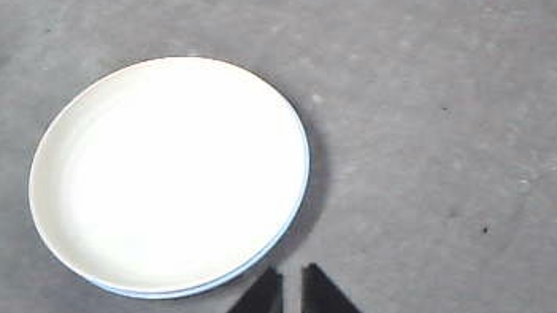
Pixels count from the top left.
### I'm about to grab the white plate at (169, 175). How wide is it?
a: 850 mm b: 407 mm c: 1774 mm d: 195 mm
d: 195 mm

